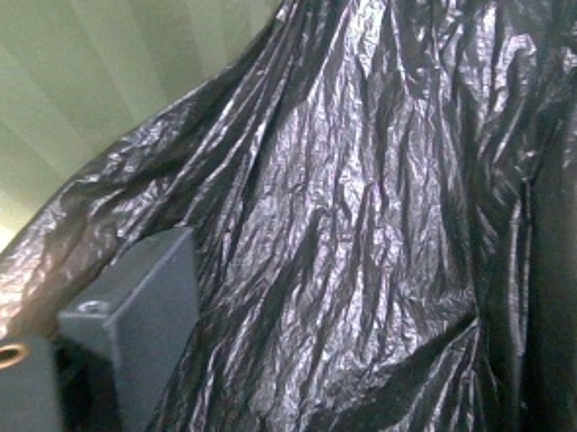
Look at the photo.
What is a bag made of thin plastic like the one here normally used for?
It is normally used for holding and carrying away rubbish.
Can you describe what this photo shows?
A wrinkled, shiny black plastic sheet or bag fills most of the view. Dark grey blocky parts, probably belonging to the gripper, show at the lower left. A pale greenish surface with faint stripes is visible in the upper left.
Depth estimate for the surface at (315, 22), please. Use metres.
0.15
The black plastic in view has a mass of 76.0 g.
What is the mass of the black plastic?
The black plastic has a mass of 76.0 g.
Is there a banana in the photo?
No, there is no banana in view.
what is distance of the black bag at pixel (368, 231) to the camera
Use metres.
0.12
